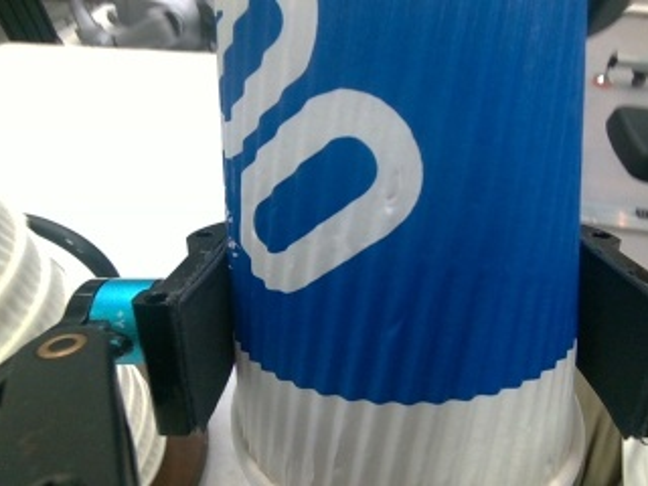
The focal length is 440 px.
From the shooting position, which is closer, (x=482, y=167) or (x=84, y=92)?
(x=482, y=167)

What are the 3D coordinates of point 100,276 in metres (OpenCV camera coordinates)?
(-0.077, 0.011, 0.157)

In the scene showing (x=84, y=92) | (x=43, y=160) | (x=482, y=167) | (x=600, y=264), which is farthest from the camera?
(x=84, y=92)

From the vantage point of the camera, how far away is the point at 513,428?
0.070m

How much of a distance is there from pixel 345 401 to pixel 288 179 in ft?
0.118

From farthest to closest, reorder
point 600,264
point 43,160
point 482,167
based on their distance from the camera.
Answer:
1. point 43,160
2. point 600,264
3. point 482,167

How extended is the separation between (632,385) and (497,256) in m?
0.038

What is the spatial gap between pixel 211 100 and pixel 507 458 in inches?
17.90

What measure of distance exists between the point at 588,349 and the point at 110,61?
58.3 cm

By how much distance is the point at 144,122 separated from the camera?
0.433 metres

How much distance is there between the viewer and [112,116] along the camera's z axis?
0.441m

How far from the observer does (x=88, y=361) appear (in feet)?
0.211

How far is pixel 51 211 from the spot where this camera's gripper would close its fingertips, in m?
0.329

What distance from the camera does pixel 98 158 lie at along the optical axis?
0.394 m

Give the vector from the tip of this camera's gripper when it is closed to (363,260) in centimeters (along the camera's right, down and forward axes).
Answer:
(-1.2, -0.5, -4.7)

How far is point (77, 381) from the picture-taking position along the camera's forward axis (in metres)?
0.060

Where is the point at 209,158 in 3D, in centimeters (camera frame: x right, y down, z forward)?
(-9.9, -7.4, 39.2)

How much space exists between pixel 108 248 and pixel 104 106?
0.205 m

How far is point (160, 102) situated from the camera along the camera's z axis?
45.9 cm

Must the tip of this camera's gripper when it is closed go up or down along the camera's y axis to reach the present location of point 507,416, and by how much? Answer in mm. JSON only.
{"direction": "down", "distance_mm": 21}

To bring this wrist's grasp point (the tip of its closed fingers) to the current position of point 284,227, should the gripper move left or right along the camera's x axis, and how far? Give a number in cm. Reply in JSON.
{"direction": "left", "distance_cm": 2.4}

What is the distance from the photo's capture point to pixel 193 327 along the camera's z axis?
7.6cm

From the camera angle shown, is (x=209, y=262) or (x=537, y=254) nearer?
(x=537, y=254)

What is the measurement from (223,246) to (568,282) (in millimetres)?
64

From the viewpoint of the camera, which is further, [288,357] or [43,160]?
[43,160]

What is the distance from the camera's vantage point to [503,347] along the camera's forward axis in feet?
0.218

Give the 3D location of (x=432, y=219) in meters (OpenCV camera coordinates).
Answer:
(0.015, -0.003, 0.061)
